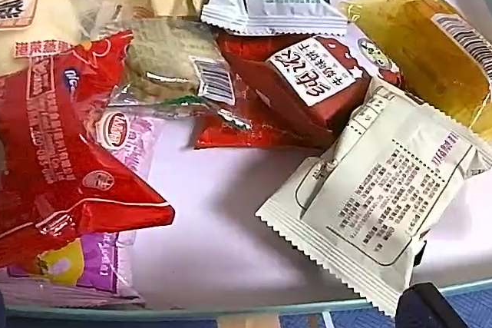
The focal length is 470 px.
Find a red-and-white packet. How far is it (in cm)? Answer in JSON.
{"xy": [62, 187], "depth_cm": 14.0}
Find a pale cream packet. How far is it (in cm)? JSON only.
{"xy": [356, 208], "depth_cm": 16.4}
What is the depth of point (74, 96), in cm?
14.3
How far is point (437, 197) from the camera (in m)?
0.163
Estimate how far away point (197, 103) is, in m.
0.201
